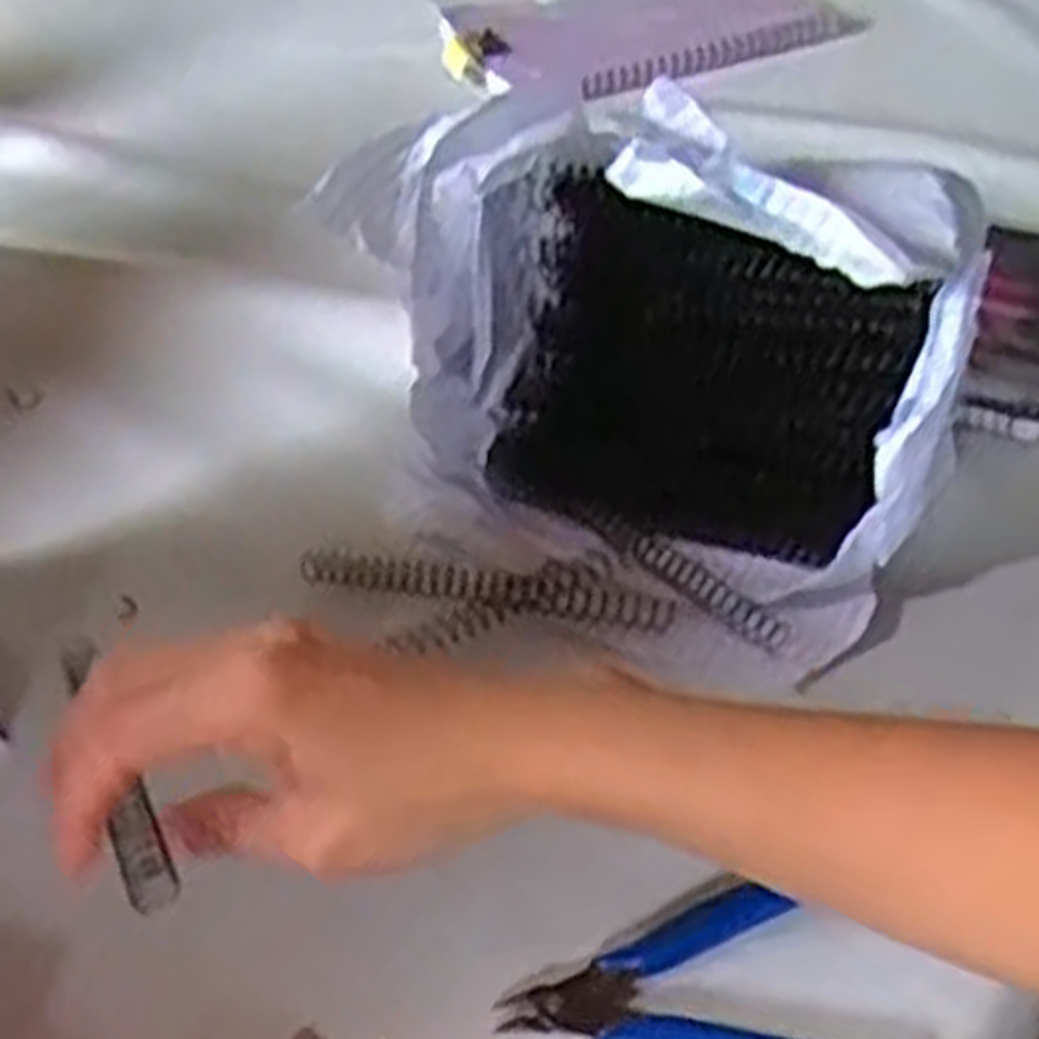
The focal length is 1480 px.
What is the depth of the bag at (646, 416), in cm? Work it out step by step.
Edges: (321, 221), (987, 221)
Physical span ≈ 25.0 cm
Span in pixels = 987 - 321 = 666 px
Depth = focal length * physical span / span in pixels = 1480 * 25.0 / 666 = 55.6 cm
